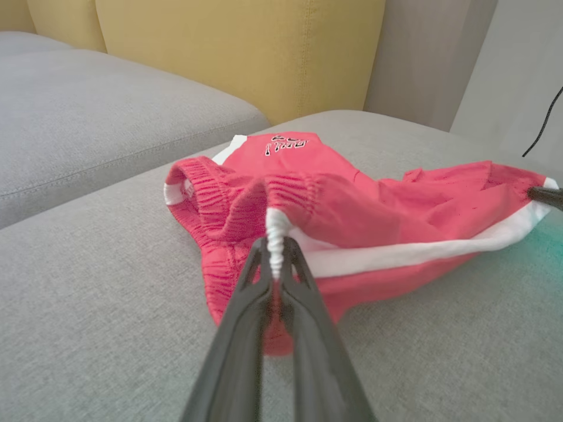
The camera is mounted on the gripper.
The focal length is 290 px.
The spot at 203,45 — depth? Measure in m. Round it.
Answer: Maybe 0.77 m.
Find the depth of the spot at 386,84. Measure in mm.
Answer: I'd estimate 801 mm.
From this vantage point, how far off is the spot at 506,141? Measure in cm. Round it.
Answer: It's about 88 cm away.
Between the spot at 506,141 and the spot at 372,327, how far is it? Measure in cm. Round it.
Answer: Roughly 99 cm in a straight line.
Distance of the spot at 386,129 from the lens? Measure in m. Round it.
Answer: About 0.46 m from the camera.
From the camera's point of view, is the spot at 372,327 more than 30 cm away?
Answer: no
